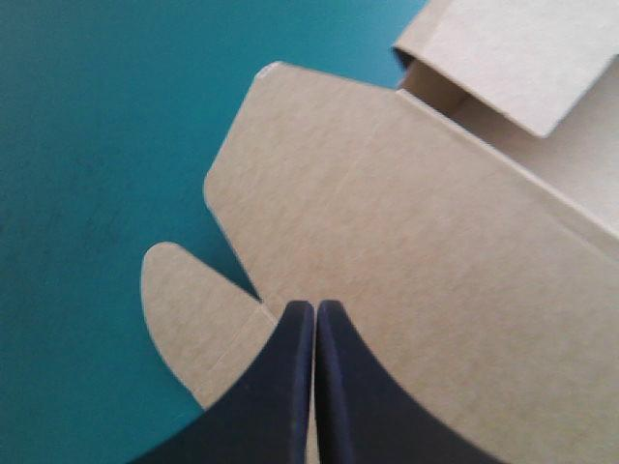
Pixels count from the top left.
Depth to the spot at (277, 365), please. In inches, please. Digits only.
3.4
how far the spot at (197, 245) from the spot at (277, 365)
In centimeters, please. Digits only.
34.4
